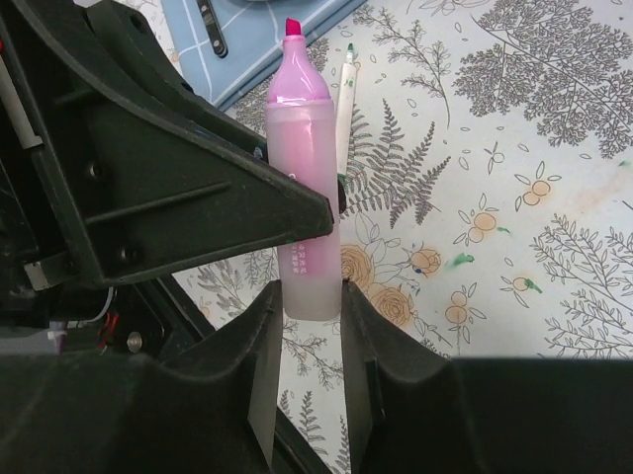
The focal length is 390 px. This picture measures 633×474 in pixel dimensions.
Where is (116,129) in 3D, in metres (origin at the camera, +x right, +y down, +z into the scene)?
(-0.065, -0.036, 0.125)

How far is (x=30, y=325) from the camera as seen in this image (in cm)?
31.2

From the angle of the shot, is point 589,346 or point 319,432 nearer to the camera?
point 589,346

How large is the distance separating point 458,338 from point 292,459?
0.499ft

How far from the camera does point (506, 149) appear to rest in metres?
0.241

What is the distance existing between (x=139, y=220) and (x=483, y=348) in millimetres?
202

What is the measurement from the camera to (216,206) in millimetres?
130

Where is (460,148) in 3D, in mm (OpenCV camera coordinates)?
(94, -61, 255)

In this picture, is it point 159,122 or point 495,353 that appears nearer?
point 159,122

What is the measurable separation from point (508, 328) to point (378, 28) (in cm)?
23.5

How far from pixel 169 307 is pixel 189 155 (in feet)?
0.880

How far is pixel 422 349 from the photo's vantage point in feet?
0.276

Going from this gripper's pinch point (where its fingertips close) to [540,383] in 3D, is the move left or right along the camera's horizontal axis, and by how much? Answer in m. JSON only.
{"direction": "right", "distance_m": 0.021}

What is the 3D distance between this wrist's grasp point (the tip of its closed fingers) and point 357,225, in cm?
14.0

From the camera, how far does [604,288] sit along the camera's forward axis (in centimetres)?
20.9

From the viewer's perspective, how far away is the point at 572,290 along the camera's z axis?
216 millimetres

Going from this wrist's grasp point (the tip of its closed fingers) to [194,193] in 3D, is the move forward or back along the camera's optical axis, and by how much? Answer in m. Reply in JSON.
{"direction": "back", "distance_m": 0.022}

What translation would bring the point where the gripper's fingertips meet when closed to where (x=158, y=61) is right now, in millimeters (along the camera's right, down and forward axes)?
(-62, -91, 5)

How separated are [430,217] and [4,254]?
0.223 m

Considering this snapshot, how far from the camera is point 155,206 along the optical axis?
0.417 ft

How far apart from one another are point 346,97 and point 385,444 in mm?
274

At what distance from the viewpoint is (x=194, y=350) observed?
3.32 inches

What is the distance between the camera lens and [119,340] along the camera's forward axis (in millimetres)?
380

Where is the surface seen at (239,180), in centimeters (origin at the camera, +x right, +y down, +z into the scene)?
(-2.5, -2.0, 12.6)

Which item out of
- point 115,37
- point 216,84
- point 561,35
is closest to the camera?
point 115,37

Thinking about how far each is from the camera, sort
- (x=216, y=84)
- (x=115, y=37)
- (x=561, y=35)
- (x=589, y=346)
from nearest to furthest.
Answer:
1. (x=115, y=37)
2. (x=589, y=346)
3. (x=561, y=35)
4. (x=216, y=84)
